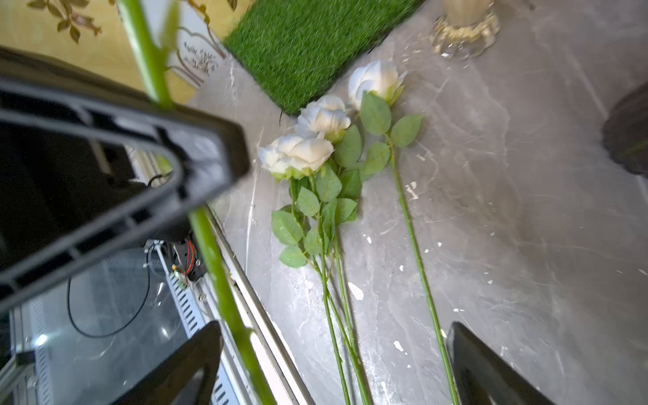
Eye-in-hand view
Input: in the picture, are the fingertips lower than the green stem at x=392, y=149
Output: yes
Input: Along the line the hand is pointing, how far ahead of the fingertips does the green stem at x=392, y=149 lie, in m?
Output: 0.257
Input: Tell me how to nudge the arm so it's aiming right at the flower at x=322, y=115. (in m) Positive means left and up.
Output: (0.015, 0.047)
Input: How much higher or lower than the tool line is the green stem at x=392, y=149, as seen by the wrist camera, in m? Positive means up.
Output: 0.008
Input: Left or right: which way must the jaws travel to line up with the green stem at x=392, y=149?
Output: right
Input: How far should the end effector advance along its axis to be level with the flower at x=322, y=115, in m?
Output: 0.284
